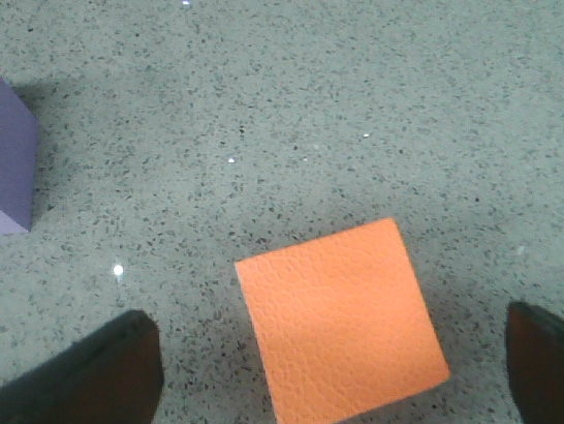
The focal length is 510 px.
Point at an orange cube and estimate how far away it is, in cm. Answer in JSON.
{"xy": [341, 327], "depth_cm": 16.9}
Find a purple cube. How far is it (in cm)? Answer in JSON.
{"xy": [11, 156], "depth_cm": 22.3}
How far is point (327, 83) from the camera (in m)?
0.277
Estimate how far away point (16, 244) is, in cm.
23.3
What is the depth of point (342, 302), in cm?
17.2
